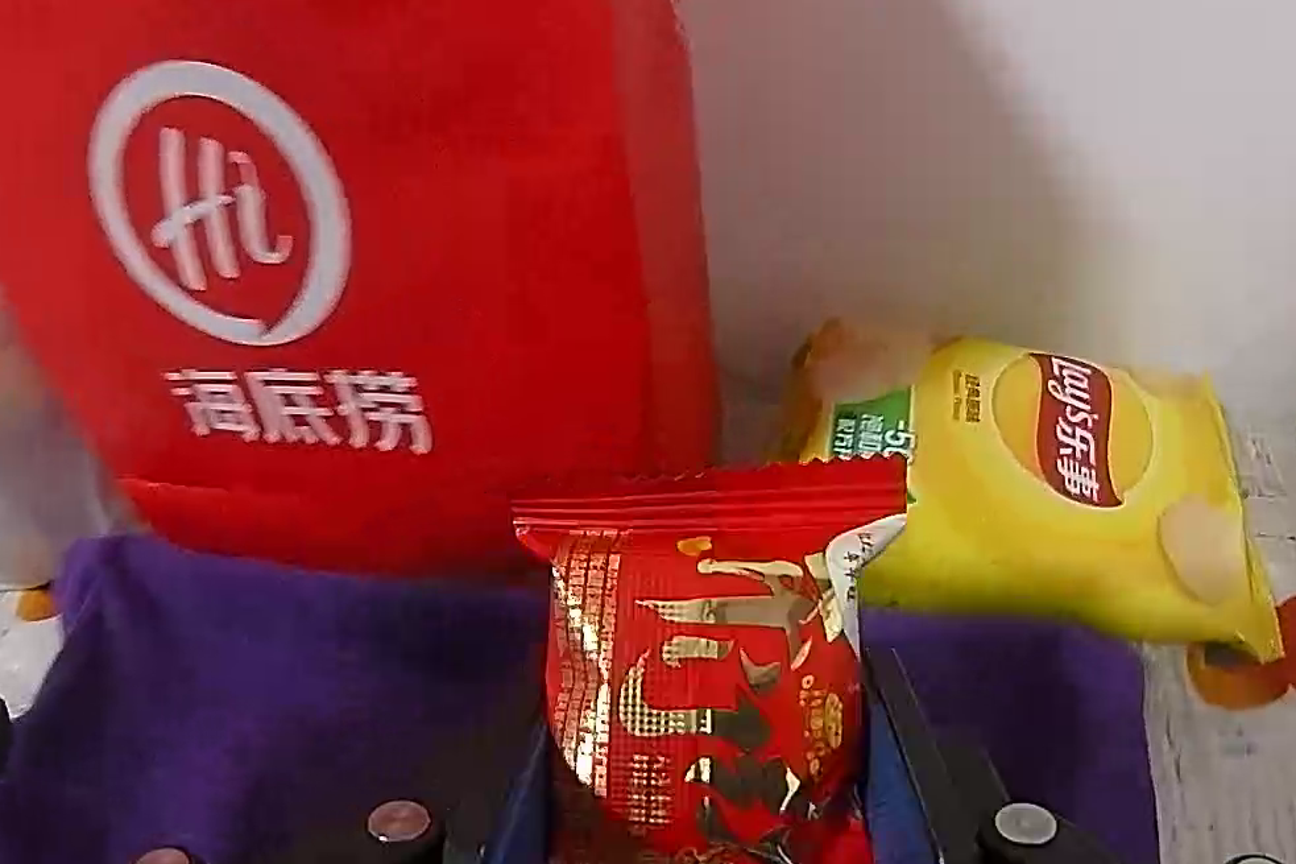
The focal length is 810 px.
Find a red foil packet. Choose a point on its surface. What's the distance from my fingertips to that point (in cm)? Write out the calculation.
Where the fingertips would meet: at (721, 685), depth ≈ 12.9 cm
Red foil packet: at (707, 693), depth ≈ 9.5 cm
Forward = object depth - fingertip depth = 9.5 - 12.9 = -3.4 cm
Right of the fingertips ≈ -0.2 cm
Down from the fingertips ≈ -0.9 cm
Straight-line distance = sqrt(forward^2 + right^2 + down^2) = sqrt((-3.4)^2 + (-0.2)^2 + (-0.9)^2) = 3.5 cm
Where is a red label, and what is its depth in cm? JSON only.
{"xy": [1073, 389], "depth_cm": 26.7}
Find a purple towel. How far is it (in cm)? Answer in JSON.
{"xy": [223, 705], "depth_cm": 22.8}
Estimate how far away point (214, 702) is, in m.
0.23
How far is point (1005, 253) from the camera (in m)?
0.29
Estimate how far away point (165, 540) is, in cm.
26.7
